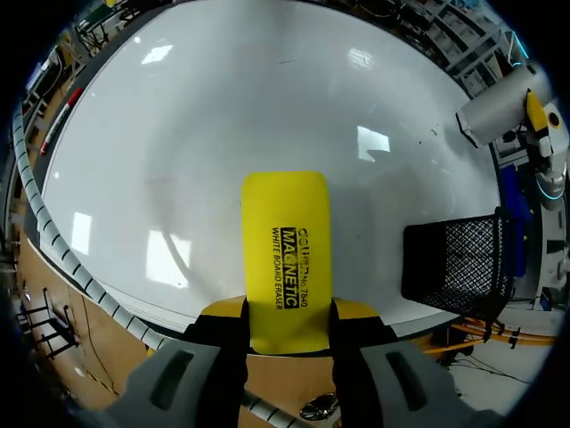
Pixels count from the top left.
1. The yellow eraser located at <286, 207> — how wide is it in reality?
About 4cm.
